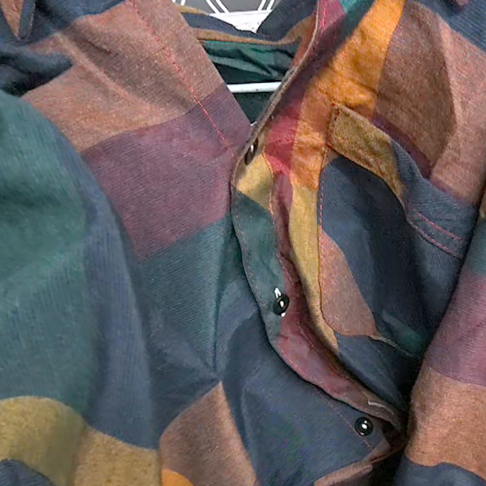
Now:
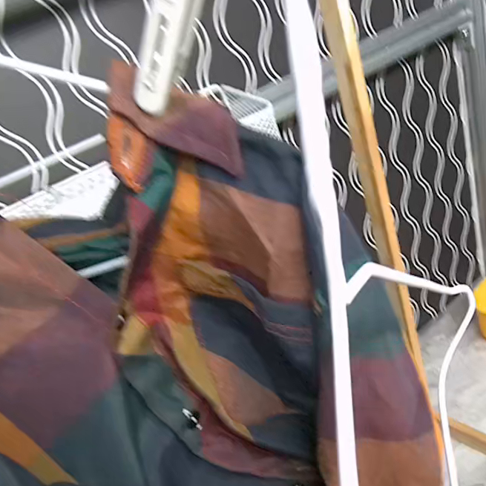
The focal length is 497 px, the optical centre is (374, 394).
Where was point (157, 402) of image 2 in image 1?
[253, 265]
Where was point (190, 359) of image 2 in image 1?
[301, 232]
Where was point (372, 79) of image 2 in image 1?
out of view
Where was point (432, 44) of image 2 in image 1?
out of view
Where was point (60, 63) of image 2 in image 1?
out of view
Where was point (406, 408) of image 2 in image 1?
out of view
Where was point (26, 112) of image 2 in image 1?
out of view
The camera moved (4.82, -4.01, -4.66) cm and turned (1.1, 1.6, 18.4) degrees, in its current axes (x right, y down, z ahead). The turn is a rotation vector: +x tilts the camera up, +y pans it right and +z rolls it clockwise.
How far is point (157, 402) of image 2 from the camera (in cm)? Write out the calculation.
Same point in image 1: (253, 265)
Lens distortion: small, but non-square pixels can throw off triangulation
Depth ≈ 31.7 cm
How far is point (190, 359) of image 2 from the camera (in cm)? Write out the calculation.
Same point in image 1: (301, 232)
Lens distortion: small, but non-square pixels can throw off triangulation
Depth ≈ 32.3 cm
